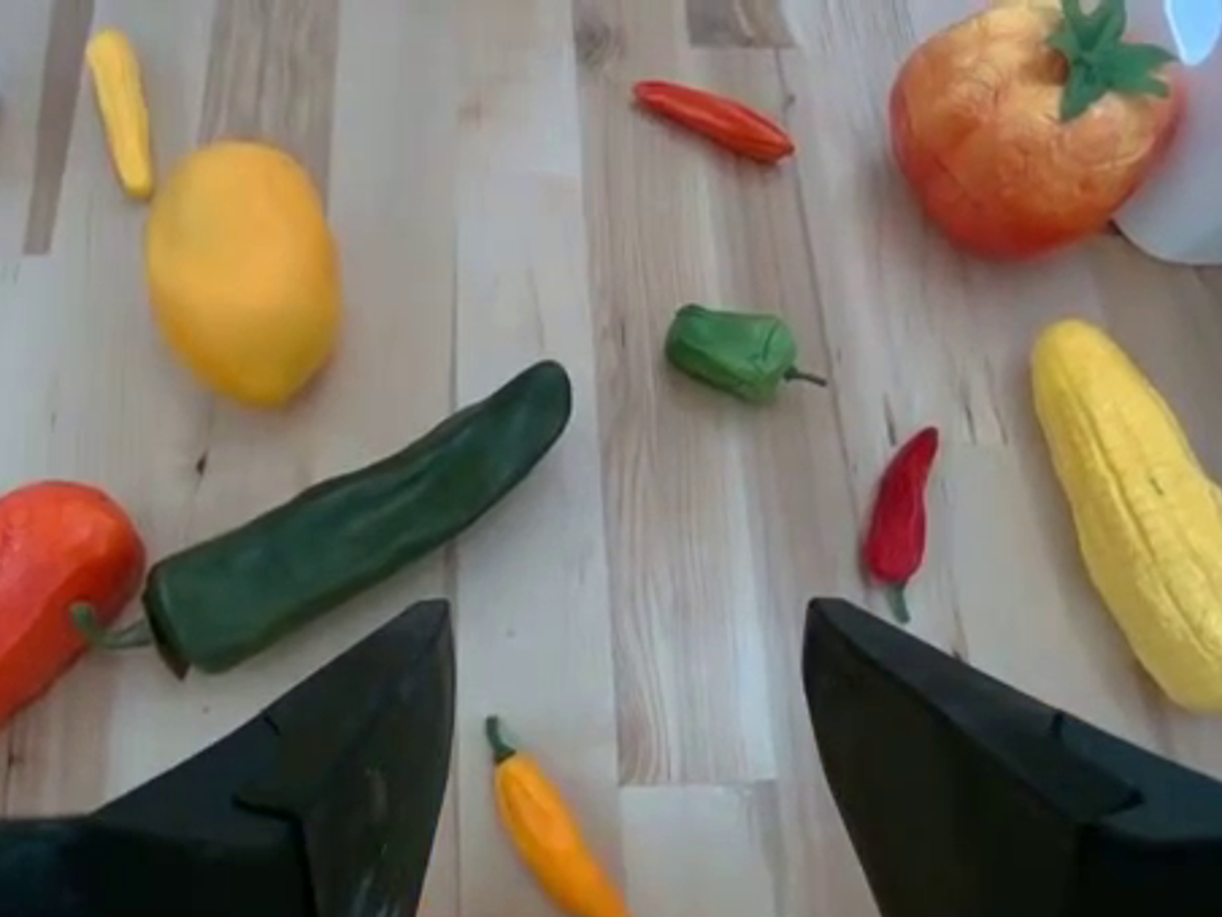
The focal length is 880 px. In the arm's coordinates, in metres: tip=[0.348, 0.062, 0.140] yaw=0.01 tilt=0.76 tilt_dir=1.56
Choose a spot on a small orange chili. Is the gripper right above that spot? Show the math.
Small orange chili: at (552, 826)
Spot straight below the gripper: (577, 762)
Offset right in the picture ≈ -0.007 m
Offset up in the picture ≈ -0.017 m
Picture right, in the arm's axes = (cos(yaw), sin(yaw)) = (cos(0.01), sin(0.01)) = (1.000, 0.010)
Picture up, in the arm's axes = (-sin(yaw), cos(yaw)) = (-0.010, 1.000)
Move = offset right · picture right + offset up · picture up = -0.007 · (1.000, 0.010) + (-0.017) · (-0.010, 1.000) = (-0.007, -0.017) m
Goal = tip + move = (0.348, 0.062) + (-0.007, -0.017) = (0.341, 0.045) m
Distance to move = √((-0.007)² + (-0.017)²) = 0.018 m
Lined up (within 0.02 m)? 0.018 < 0.02, so yes
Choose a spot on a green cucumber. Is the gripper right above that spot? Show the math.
Green cucumber: at (352, 528)
Spot straight below the gripper: (577, 762)
Offset right in the picture ≈ -0.059 m
Offset up in the picture ≈ 0.055 m
Picture right, in the arm's axes = (cos(yaw), sin(yaw)) = (cos(0.01), sin(0.01)) = (1.000, 0.010)
Picture up, in the arm's axes = (-sin(yaw), cos(yaw)) = (-0.010, 1.000)
Move = offset right · picture right + offset up · picture up = -0.059 · (1.000, 0.010) + 0.055 · (-0.010, 1.000) = (-0.060, 0.054) m
Goal = tip + move = (0.348, 0.062) + (-0.060, 0.054) = (0.288, 0.116) m
Distance to move = √((-0.060)² + 0.054²) = 0.081 m
Lined up (within 0.02 m)? 0.081 ≥ 0.02, so no
